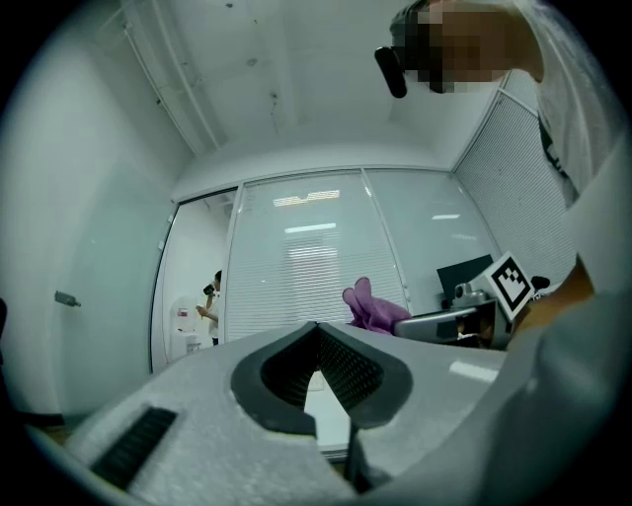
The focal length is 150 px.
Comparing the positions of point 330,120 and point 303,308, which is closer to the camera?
point 303,308

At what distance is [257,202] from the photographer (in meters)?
1.31

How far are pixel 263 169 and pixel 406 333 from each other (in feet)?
5.85

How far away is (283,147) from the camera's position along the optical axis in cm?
162.0

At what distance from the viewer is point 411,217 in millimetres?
1151

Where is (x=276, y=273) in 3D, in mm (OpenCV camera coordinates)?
(-281, 162, 1030)

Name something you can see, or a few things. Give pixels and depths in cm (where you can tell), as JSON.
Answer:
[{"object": "person", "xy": [213, 306]}, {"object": "cloth", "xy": [373, 308], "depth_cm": 16.4}]

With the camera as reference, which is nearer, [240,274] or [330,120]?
[240,274]

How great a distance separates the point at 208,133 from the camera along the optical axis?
156.9cm

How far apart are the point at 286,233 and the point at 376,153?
56.77 inches

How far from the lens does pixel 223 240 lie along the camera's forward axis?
1.34 m

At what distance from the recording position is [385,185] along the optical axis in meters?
1.32

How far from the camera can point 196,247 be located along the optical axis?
132.8 cm

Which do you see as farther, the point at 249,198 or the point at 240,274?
the point at 249,198

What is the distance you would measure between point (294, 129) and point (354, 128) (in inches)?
33.65

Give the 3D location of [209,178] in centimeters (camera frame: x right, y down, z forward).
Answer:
(-129.2, -88.3, 149.3)

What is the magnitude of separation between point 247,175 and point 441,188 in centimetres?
216.3

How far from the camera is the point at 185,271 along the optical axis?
1.24 metres
